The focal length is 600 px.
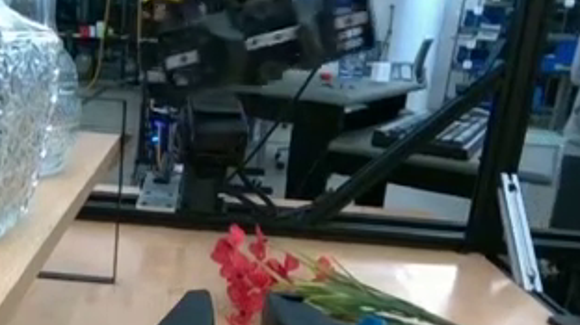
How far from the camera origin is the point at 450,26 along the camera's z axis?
4.42 meters

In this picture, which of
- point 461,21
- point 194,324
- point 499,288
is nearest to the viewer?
point 194,324

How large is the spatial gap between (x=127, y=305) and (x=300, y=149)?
2.231 ft

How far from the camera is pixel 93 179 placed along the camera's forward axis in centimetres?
40.3

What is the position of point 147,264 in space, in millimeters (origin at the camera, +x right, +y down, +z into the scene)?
(-154, 110, 631)

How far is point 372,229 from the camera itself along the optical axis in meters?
0.82

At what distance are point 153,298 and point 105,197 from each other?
0.26m

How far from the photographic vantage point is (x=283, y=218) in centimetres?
80.3

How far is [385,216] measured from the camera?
882 millimetres

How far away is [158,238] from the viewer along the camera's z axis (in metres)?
0.71

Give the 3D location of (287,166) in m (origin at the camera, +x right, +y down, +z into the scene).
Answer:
(-0.011, 0.008, 1.190)

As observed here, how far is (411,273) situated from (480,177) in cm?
17.2

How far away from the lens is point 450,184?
1.07 metres

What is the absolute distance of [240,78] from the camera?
51.7 centimetres

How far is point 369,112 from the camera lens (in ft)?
4.40

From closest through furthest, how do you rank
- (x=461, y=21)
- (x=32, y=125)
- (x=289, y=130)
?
1. (x=32, y=125)
2. (x=289, y=130)
3. (x=461, y=21)

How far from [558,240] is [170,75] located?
57.8cm

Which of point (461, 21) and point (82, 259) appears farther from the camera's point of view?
point (461, 21)

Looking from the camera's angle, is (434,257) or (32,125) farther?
(434,257)

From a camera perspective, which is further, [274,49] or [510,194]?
[510,194]

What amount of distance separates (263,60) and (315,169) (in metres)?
0.65

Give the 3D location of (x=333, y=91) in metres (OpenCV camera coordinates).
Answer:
(0.081, -0.141, 1.262)

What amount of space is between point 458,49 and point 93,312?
421.5 cm
